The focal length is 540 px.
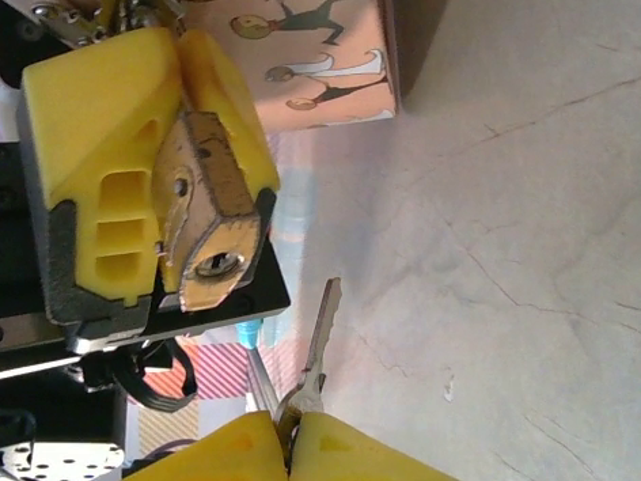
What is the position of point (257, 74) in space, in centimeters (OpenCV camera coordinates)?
(-2.0, -5.3, 16.8)

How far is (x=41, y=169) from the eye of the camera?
10.1cm

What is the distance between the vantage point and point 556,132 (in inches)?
5.56

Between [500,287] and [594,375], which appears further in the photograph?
[500,287]

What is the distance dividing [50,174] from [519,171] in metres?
0.122

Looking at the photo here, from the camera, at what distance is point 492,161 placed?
16.9cm

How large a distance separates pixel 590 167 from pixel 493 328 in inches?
2.38

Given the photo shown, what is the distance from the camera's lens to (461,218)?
0.188 m

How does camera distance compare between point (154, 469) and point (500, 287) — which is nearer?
point (154, 469)

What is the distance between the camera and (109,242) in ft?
0.377

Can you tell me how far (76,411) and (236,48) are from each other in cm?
19.2

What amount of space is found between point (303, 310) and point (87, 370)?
0.247 m

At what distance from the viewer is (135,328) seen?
14.0 cm

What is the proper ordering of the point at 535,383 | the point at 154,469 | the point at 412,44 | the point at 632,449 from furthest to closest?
the point at 412,44, the point at 535,383, the point at 632,449, the point at 154,469

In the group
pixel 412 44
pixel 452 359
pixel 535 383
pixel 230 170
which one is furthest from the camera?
pixel 412 44

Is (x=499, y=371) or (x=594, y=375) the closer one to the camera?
(x=594, y=375)

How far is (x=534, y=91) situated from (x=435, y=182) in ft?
0.200

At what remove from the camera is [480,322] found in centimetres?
17.8

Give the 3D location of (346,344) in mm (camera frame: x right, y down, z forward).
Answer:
(15, 61, 316)

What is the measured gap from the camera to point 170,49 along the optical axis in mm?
100

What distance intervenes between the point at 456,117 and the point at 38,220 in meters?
0.138

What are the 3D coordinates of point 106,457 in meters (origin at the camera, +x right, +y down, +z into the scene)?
(-0.107, 0.108, 0.257)

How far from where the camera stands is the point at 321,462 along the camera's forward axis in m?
0.073
